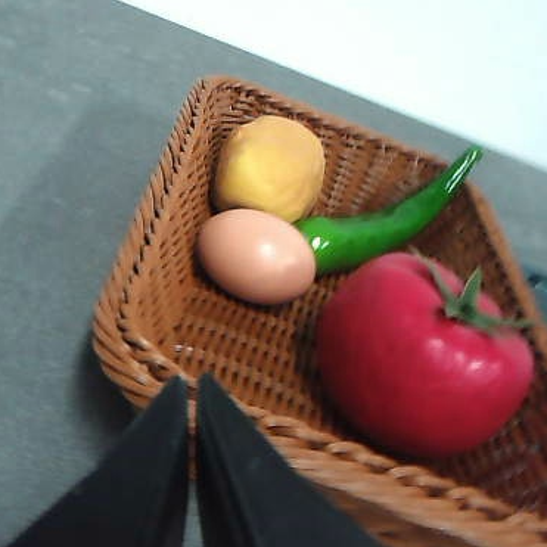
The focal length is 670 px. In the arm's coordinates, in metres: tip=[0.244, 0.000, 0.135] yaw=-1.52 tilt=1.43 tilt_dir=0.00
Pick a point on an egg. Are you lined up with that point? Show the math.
Egg: at (255, 257)
Going straight down, the gripper lands: below the image
Offset right in the image ≈ 0.053 m
Offset up in the image ≈ 0.175 m
Image right, in the arm's axes = (cos(yaw), sin(yaw)) = (cos(-1.52), sin(-1.52)) = (0.051, -0.999)
Image up, in the arm's axes = (-sin(yaw), cos(yaw)) = (0.999, 0.051)
Move = offset right · image right + offset up · image up = 0.053 · (0.051, -0.999) + 0.175 · (0.999, 0.051) = (0.178, -0.044) m
Goal = tip + move = (0.244, 0.000) + (0.178, -0.044) = (0.422, -0.044) m
Length of the move = √(0.178² + (-0.044)²) = 0.183 m
Lined up (within 0.02 m)? 0.183 ≥ 0.02, so no
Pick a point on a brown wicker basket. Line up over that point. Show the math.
Brown wicker basket: at (151, 277)
Going straight down, the gripper lands: below the image
Offset right in the image ≈ 0.002 m
Offset up in the image ≈ 0.119 m
Image right, in the arm's axes = (cos(yaw), sin(yaw)) = (cos(-1.52), sin(-1.52)) = (0.051, -0.999)
Image up, in the arm's axes = (-sin(yaw), cos(yaw)) = (0.999, 0.051)
Move = offset right · image right + offset up · image up = 0.002 · (0.051, -0.999) + 0.119 · (0.999, 0.051) = (0.119, 0.004) m
Goal = tip + move = (0.244, 0.000) + (0.119, 0.004) = (0.363, 0.004) m
Length of the move = √(0.119² + 0.004²) = 0.119 m
Lined up to begin with (within 0.02 m)? 0.119 ≥ 0.02, so no
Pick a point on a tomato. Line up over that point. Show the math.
Tomato: at (423, 360)
Going straight down, the gripper lands: below the image
Offset right in the image ≈ 0.105 m
Offset up in the image ≈ 0.101 m
Image right, in the arm's axes = (cos(yaw), sin(yaw)) = (cos(-1.52), sin(-1.52)) = (0.051, -0.999)
Image up, in the arm's axes = (-sin(yaw), cos(yaw)) = (0.999, 0.051)
Move = offset right · image right + offset up · image up = 0.105 · (0.051, -0.999) + 0.101 · (0.999, 0.051) = (0.106, -0.100) m
Goal = tip + move = (0.244, 0.000) + (0.106, -0.100) = (0.350, -0.100) m
Length of the move = √(0.106² + (-0.100)²) = 0.146 m
Lined up to begin with (within 0.02 m)? 0.146 ≥ 0.02, so no
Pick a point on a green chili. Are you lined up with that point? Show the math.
Green chili: at (388, 226)
Going straight down, the gripper lands: below the image
Offset right in the image ≈ 0.142 m
Offset up in the image ≈ 0.253 m
Image right, in the arm's axes = (cos(yaw), sin(yaw)) = (cos(-1.52), sin(-1.52)) = (0.051, -0.999)
Image up, in the arm's axes = (-sin(yaw), cos(yaw)) = (0.999, 0.051)
Move = offset right · image right + offset up · image up = 0.142 · (0.051, -0.999) + 0.253 · (0.999, 0.051) = (0.260, -0.129) m
Goal = tip + move = (0.244, 0.000) + (0.260, -0.129) = (0.504, -0.129) m
Length of the move = √(0.260² + (-0.129)²) = 0.290 m
Lined up (within 0.02 m)? 0.290 ≥ 0.02, so no
